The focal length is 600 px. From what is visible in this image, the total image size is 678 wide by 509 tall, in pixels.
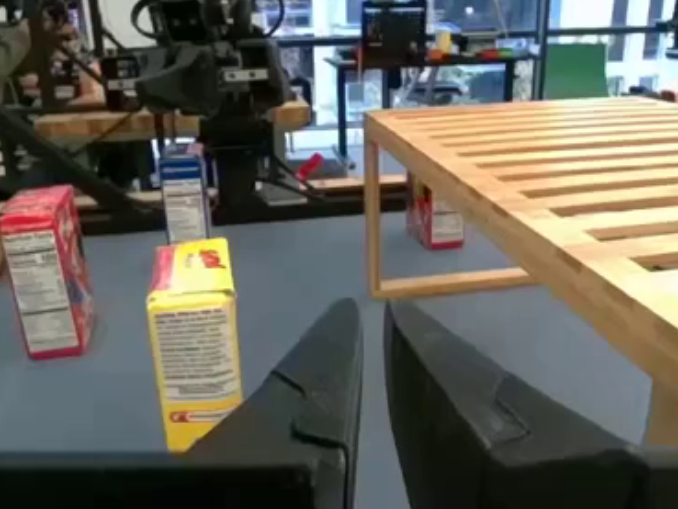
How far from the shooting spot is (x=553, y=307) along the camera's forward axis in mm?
535

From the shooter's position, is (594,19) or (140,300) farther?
(594,19)

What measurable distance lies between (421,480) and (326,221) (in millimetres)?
694

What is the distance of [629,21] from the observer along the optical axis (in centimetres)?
433.9

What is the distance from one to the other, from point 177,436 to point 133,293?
0.299 meters

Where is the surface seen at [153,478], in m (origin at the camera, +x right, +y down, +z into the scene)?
(-0.010, 0.013, 0.034)

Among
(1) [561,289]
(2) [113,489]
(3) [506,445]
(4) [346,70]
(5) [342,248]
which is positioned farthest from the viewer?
(4) [346,70]

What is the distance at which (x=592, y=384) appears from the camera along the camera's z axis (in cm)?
42.7

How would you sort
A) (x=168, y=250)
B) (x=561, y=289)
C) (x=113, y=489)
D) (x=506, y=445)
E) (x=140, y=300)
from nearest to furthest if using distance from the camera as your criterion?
(x=113, y=489) < (x=506, y=445) < (x=561, y=289) < (x=168, y=250) < (x=140, y=300)

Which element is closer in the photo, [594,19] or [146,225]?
[146,225]

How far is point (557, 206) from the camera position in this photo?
24.8 centimetres

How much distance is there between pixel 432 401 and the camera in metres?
0.076

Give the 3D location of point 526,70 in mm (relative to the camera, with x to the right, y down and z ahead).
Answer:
(1365, -1343, 4344)

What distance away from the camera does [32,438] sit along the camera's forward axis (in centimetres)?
38.1

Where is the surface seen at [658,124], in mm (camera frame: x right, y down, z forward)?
(219, -90, 411)

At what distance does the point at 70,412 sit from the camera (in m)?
0.405

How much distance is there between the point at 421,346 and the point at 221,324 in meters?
0.215

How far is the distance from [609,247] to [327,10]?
3.947 meters

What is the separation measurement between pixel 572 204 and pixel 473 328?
26.8cm

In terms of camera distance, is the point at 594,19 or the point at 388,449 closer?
the point at 388,449

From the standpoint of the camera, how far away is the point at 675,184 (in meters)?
0.280

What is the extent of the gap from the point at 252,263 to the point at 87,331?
0.649 feet

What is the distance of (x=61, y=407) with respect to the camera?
412 millimetres
